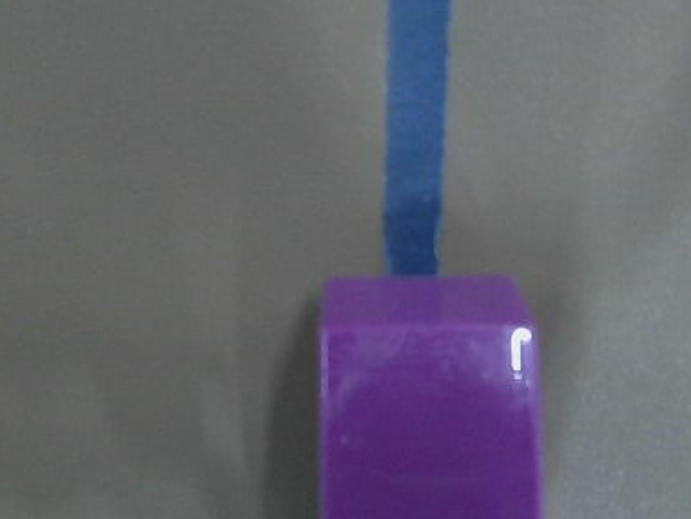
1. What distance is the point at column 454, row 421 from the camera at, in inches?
4.6 in
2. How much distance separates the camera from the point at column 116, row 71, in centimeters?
13.9 cm
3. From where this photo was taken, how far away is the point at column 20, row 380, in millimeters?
155 mm
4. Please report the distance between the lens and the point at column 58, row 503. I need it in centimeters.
16.1 cm
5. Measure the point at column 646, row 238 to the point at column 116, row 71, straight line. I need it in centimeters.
9.4 cm
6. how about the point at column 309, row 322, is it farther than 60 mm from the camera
yes
